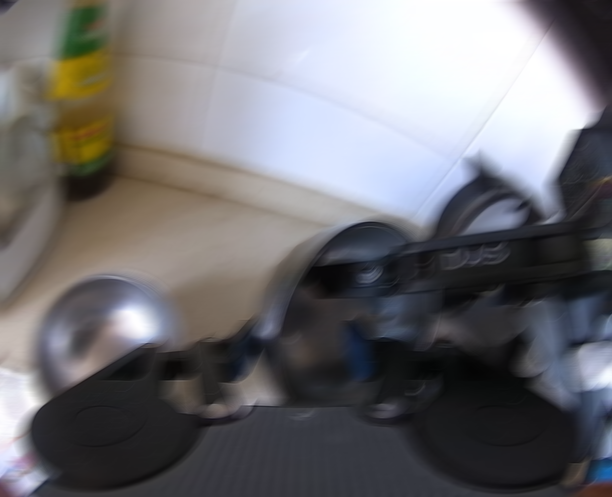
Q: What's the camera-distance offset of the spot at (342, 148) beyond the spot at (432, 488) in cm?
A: 29 centimeters.
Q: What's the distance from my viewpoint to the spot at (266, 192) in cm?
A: 36 centimeters.
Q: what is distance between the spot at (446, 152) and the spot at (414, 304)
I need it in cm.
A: 26 centimeters.
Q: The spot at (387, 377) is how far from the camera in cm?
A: 7 centimeters.
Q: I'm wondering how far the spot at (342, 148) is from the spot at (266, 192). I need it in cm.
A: 11 centimeters.
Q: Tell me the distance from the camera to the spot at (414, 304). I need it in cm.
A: 16 centimeters.
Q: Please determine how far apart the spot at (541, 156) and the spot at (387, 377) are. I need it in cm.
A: 45 centimeters.
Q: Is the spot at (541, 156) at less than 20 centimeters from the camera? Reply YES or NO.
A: NO.
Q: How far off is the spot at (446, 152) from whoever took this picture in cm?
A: 32 centimeters.
